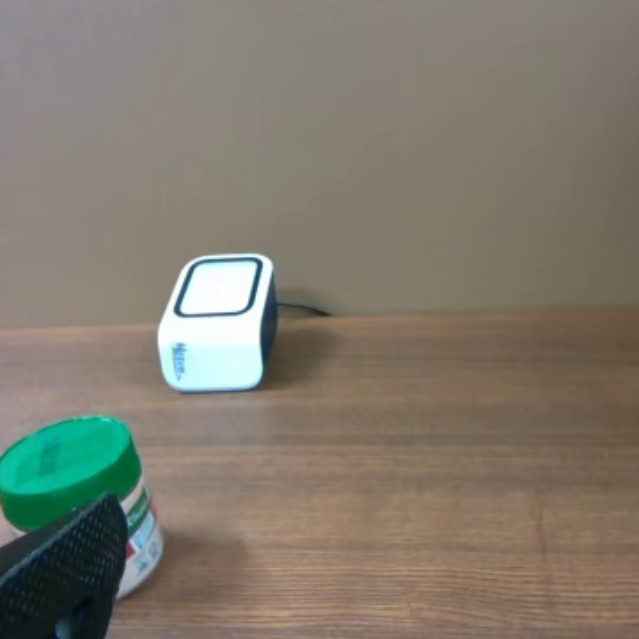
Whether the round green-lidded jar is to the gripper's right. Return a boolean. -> False
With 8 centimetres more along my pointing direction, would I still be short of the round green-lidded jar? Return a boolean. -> True
